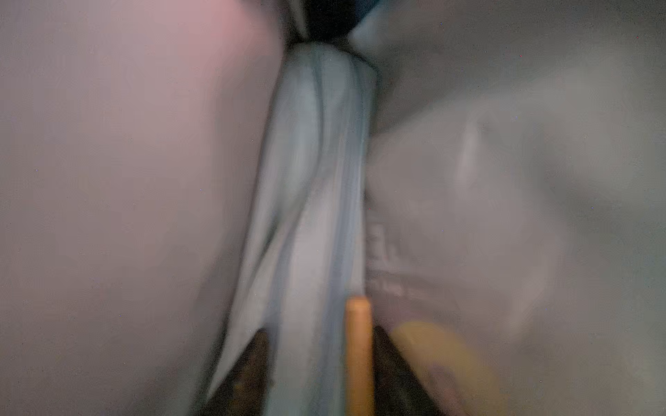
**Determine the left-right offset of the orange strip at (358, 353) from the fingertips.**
right 1.4 cm

